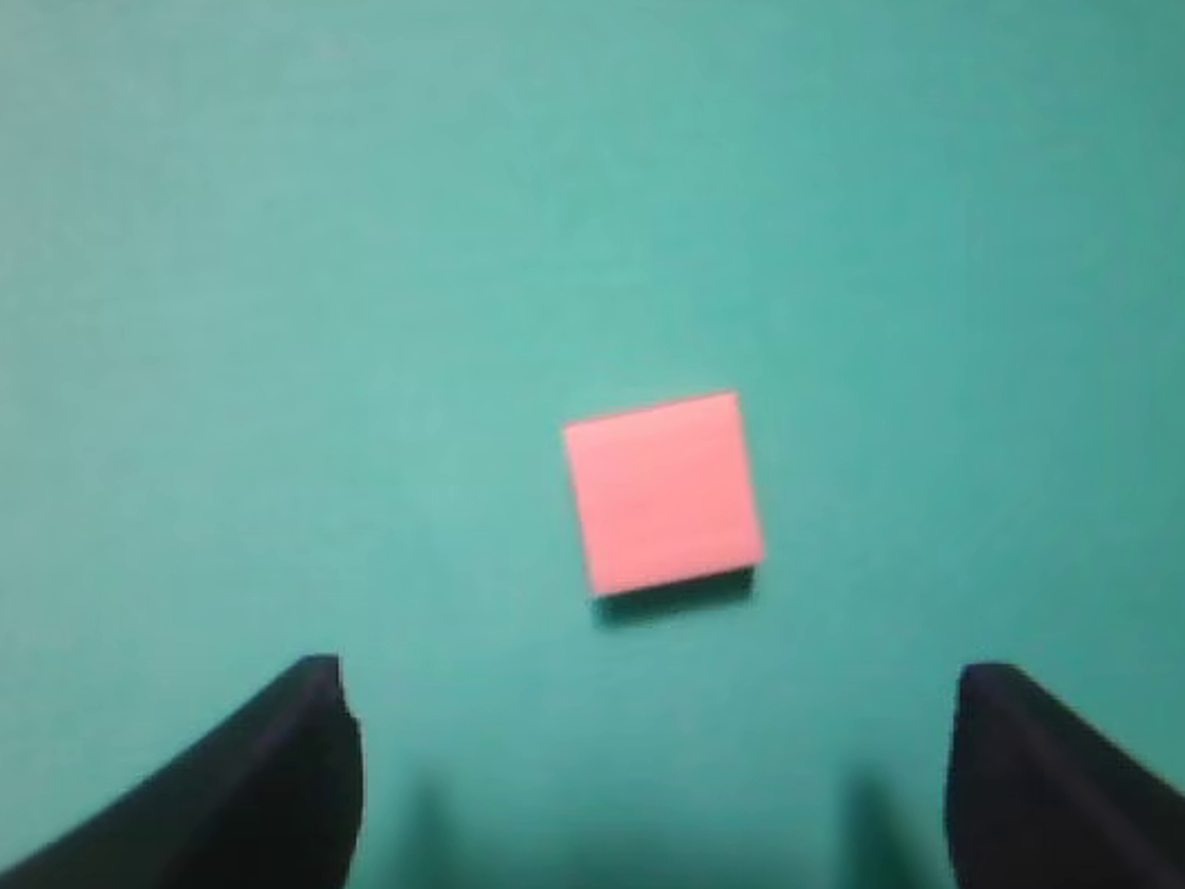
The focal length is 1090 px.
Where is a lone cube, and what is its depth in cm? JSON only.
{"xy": [660, 495], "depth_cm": 18.5}
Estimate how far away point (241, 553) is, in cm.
21.1
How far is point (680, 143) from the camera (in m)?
0.21
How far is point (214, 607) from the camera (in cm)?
21.1
